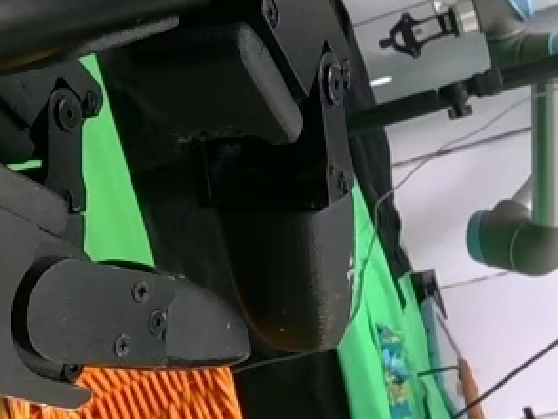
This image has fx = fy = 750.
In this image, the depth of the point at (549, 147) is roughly 131.9 cm.
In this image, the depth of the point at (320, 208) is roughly 13.7 cm.
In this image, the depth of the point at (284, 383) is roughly 83.6 cm.
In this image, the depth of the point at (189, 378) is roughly 38.7 cm.
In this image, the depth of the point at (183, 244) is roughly 85.1 cm.
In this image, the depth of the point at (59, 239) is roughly 10.5 cm.
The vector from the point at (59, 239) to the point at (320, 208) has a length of 5.1 cm.
